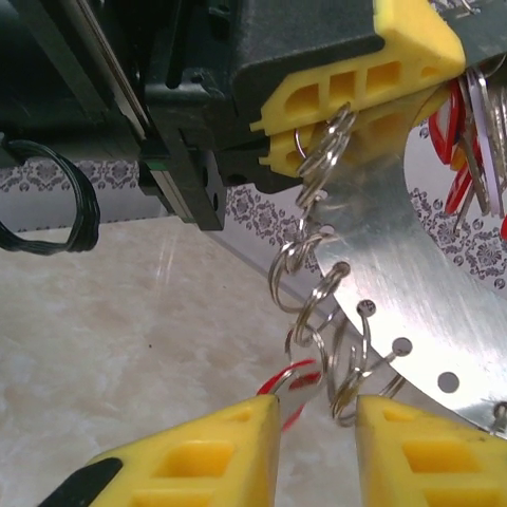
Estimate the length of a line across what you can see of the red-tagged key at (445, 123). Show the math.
Actual size ≈ 2.2 cm
Edge pixels: (436, 150), (459, 85)
Apparent size = √((459 − 436)² + (150 − 85)²) = 69 px
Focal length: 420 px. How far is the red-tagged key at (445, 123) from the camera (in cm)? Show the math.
Distance = focal length × actual size / apparent size = 420 × 2.2 / 69 = 13.4 cm
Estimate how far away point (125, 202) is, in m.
0.766
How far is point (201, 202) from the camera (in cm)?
13.3
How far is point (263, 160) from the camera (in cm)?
12.2
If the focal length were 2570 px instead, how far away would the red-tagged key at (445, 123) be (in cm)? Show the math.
Distance = focal length × actual size / apparent size = 2570 × 2.2 / 69 = 81.9 cm
